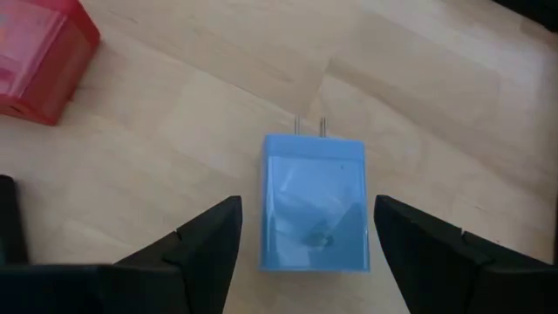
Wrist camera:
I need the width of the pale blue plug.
4.4 centimetres

